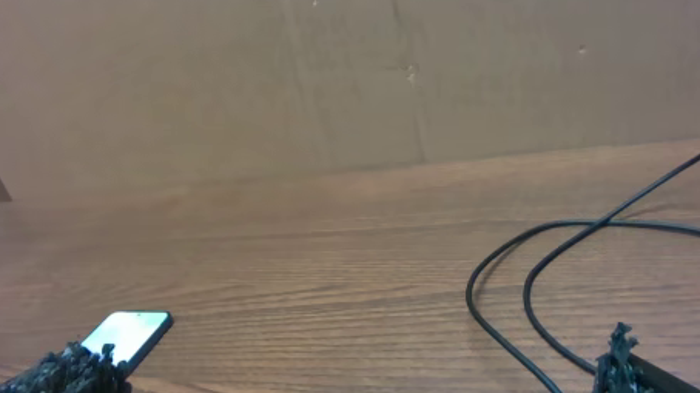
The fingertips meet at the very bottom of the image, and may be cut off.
Exercise: find the lateral displacement from the fingertips to the phone near [133, 330]. Use mm. Reply in plain English.
Should be 203 mm left.
how far do the fingers have to go forward to get to the phone near [133, 330]
Use mm. Reply in plain English.
The phone near [133, 330]: 282 mm.
